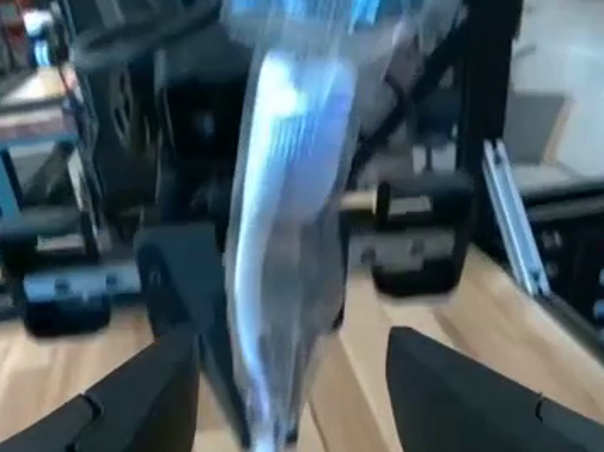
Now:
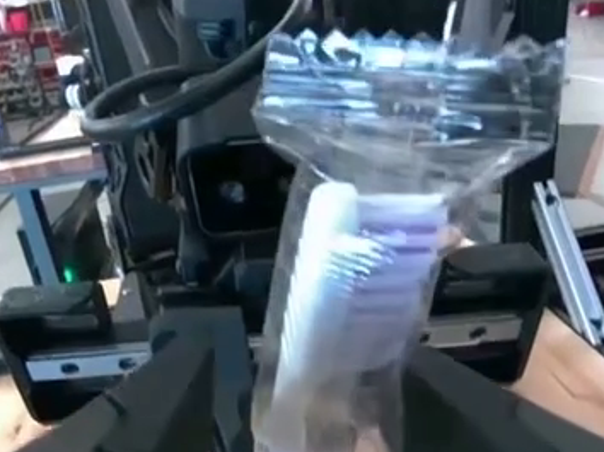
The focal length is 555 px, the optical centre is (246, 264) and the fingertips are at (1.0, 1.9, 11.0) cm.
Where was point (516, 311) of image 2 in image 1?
[448, 227]
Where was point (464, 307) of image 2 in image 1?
[406, 226]
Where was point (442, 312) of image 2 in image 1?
[387, 230]
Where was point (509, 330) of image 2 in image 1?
[443, 245]
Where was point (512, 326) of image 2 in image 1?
[445, 242]
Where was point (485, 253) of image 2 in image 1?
[423, 178]
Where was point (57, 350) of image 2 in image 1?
[50, 271]
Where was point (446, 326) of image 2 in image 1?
[389, 242]
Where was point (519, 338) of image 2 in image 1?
[452, 257]
